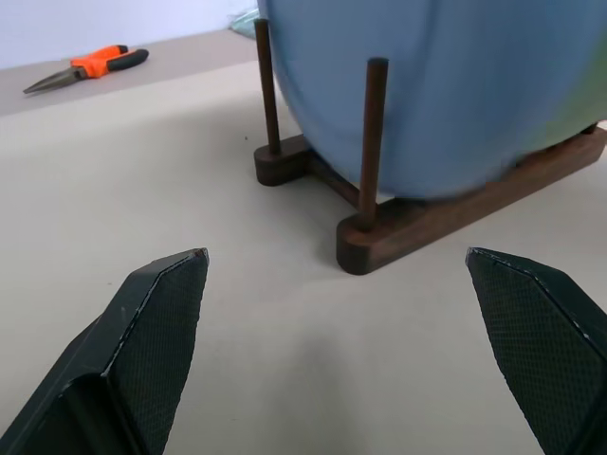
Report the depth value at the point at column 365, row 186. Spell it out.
seventeen centimetres
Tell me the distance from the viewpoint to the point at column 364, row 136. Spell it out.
fifteen centimetres
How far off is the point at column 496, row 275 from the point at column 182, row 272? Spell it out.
seven centimetres
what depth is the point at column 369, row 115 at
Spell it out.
fourteen centimetres
